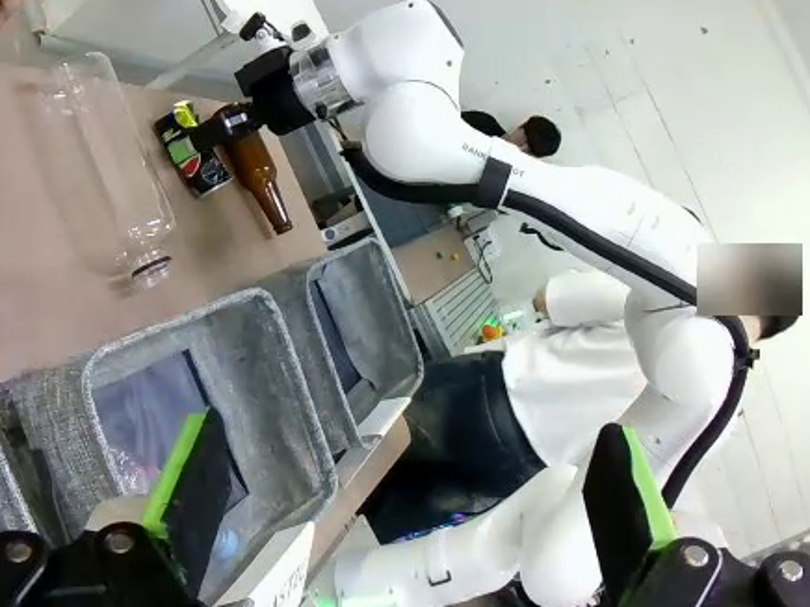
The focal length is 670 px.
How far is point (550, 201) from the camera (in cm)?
61.6
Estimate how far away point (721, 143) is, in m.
2.589
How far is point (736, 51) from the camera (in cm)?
251.2
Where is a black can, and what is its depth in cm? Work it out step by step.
Position in the image: (203, 171)
Endpoints: (169, 113), (213, 191)
Size in the image = sqrt((213 - 169)**2 + (191 - 113)**2) = 90 px
Physical size ~ 10.6 cm
Distance from the camera = focal length * physical size / size in the image = 670 * 10.6 / 90 = 78.9 cm
